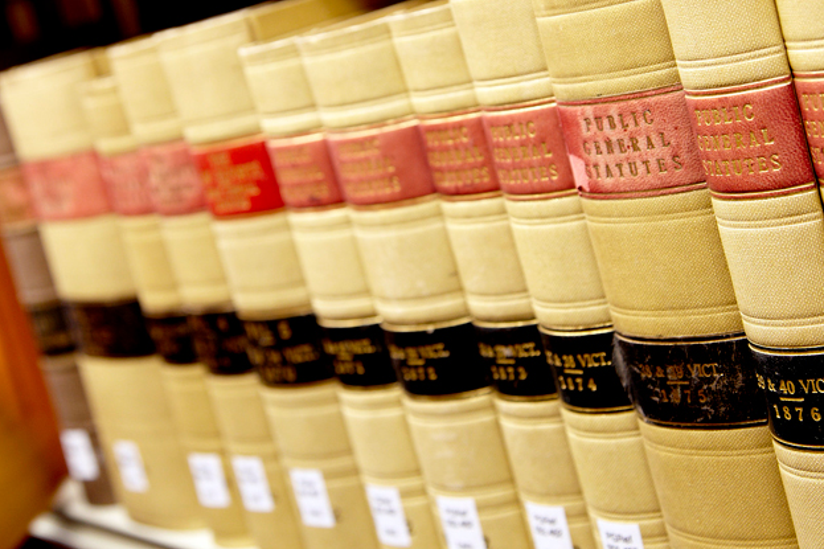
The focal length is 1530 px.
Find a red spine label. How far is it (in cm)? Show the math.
Pixel: (631, 143)
Endpoints: (562, 134), (696, 150)
Apparent size = sqrt((696 - 562)^2 + (150 - 134)^2) = 135 px
Physical size ≈ 4.8 cm
Distance = focal length * physical size / apparent size = 1530 * 4.8 / 135 = 54.4 cm
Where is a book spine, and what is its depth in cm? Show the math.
Pixel: (99, 293)
Endpoints: (32, 66), (167, 527)
Apparent size = sqrt((167 - 32)^2 + (527 - 66)^2) = 480 px
Physical size ≈ 26.4 cm
Distance = focal length * physical size / apparent size = 1530 * 26.4 / 480 = 84.2 cm
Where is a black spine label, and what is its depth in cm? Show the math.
Pixel: (691, 382)
Endpoints: (614, 364), (765, 398)
Apparent size = sqrt((765 - 614)^2 + (398 - 364)^2) = 155 px
Physical size ≈ 5.7 cm
Distance = focal length * physical size / apparent size = 1530 * 5.7 / 155 = 56.3 cm
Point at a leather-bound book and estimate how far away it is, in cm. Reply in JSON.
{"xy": [271, 281], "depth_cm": 71.7}
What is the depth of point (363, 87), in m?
0.636
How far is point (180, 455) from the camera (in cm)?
84.2
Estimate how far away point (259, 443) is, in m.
0.774
